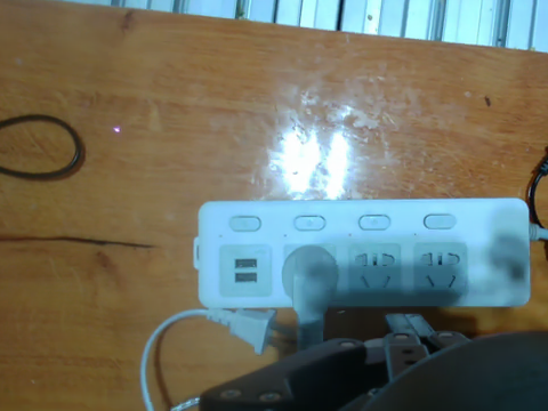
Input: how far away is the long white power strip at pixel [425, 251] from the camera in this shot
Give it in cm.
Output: 33.3 centimetres
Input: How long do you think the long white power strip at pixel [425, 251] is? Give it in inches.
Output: 8.6 inches
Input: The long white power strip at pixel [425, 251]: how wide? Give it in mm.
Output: 68 millimetres
